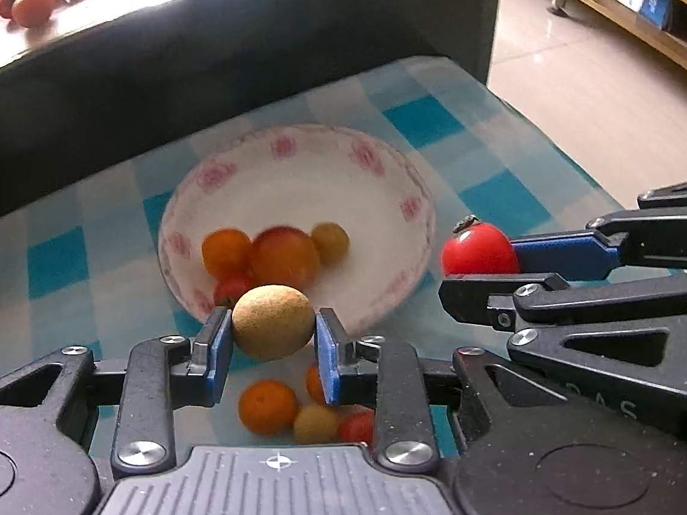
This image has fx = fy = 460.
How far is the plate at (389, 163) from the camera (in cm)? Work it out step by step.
Actual span ≈ 18.2 cm
Edge pixels: (163, 215), (433, 237)
Span in the image = √((433 - 163)² + (237 - 215)²) = 271 px
Distance from the camera = focal length × actual span / span in the image = 460 × 18.2 / 271 = 30.9 cm
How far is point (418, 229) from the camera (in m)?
0.284
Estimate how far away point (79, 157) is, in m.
0.369
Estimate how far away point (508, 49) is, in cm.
101.0
